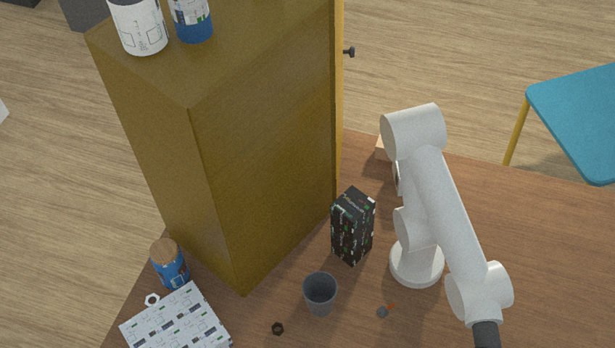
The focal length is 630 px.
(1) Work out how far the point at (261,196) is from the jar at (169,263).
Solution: 0.29 m
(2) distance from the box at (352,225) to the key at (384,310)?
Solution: 0.23 m
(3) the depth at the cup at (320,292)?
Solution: 1.45 m
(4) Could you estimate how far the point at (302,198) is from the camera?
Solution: 1.42 m
